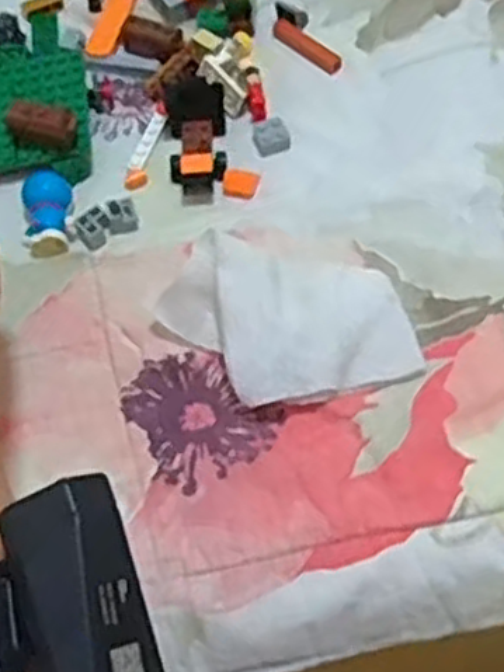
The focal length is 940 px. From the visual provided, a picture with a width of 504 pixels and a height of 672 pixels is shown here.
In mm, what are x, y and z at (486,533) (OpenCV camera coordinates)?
(102, 86, 404)

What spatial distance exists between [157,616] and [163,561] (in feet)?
0.074

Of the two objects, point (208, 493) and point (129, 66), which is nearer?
point (208, 493)

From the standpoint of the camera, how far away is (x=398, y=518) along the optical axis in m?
0.405

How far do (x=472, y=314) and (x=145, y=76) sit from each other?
0.232m

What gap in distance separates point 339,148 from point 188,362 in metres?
0.147

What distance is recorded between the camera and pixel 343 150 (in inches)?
19.55

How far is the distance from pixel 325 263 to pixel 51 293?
0.137m

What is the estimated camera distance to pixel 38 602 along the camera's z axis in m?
0.274

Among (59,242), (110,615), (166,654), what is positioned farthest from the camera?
(59,242)

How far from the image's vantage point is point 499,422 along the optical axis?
42.1 cm

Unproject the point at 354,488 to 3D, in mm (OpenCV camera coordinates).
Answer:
(45, 68, 411)

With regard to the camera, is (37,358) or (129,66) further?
(129,66)

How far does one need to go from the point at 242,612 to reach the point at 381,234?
197 millimetres

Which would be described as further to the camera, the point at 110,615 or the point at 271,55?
the point at 271,55

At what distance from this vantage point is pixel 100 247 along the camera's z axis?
1.563 ft

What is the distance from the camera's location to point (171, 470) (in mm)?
414

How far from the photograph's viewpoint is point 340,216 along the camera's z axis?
47.8cm

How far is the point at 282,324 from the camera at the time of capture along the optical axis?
0.422m

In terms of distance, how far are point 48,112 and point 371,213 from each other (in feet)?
0.563

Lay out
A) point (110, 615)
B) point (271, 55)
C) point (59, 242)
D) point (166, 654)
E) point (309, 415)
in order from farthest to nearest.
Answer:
point (271, 55) → point (59, 242) → point (309, 415) → point (166, 654) → point (110, 615)

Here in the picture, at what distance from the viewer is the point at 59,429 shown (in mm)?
427

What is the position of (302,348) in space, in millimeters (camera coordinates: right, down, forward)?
(23, 6, 422)
